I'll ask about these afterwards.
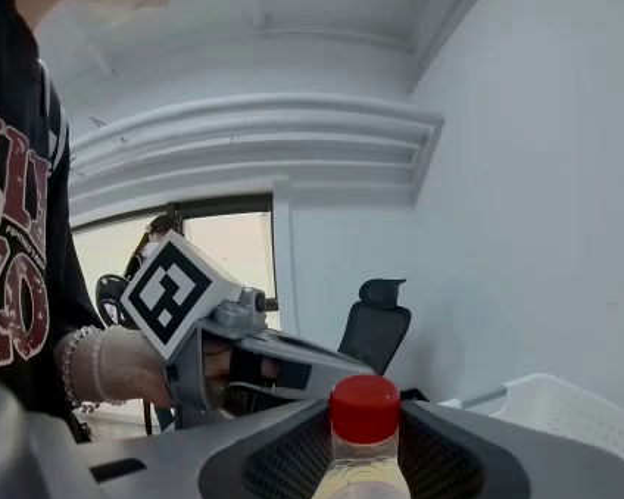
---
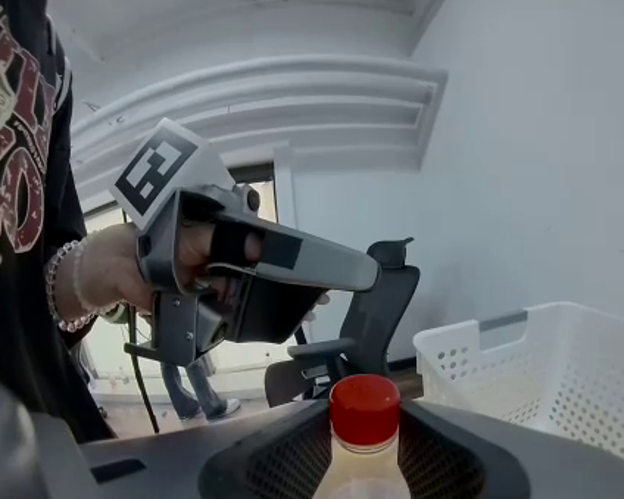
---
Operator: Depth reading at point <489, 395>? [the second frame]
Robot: 18.9cm
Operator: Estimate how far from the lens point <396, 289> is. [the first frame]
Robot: 103.9cm
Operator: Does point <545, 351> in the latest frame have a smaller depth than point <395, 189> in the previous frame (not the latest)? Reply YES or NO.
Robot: YES
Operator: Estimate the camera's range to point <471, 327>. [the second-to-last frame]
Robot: 90.7cm
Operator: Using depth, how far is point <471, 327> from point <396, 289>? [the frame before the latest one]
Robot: 46.1cm
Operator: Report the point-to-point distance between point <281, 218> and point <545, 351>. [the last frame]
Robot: 154.5cm
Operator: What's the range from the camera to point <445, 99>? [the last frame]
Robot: 109.9cm
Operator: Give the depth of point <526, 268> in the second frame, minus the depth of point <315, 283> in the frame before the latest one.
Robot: -97.1cm
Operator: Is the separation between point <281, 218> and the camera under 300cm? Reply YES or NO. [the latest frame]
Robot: YES
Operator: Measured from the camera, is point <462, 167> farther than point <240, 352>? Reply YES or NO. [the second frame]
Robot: NO
